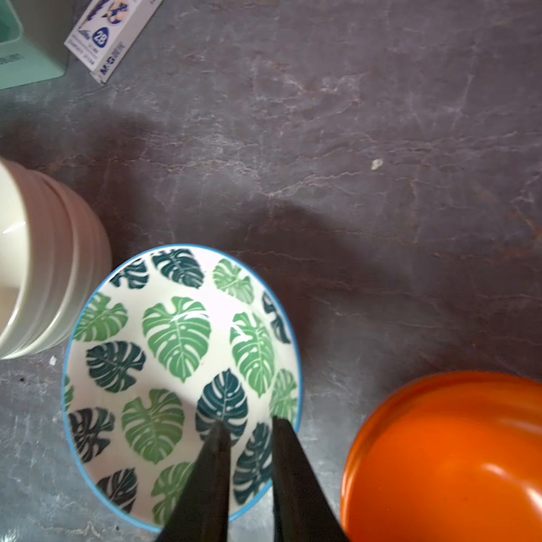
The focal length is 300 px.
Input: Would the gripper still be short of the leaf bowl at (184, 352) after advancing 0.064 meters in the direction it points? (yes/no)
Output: yes
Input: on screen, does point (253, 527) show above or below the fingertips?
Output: below
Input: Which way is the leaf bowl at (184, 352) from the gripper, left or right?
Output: left
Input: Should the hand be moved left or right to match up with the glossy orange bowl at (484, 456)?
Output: right
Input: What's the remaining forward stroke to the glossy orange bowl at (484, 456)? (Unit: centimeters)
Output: approximately 2 centimeters
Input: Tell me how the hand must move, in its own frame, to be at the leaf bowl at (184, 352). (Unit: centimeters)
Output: left by 4 centimeters, down by 4 centimeters and forward by 9 centimeters
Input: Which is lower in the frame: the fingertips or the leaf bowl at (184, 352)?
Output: the fingertips
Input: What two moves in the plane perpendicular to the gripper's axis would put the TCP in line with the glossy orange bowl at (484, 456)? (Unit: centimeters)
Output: right by 10 centimeters and down by 4 centimeters
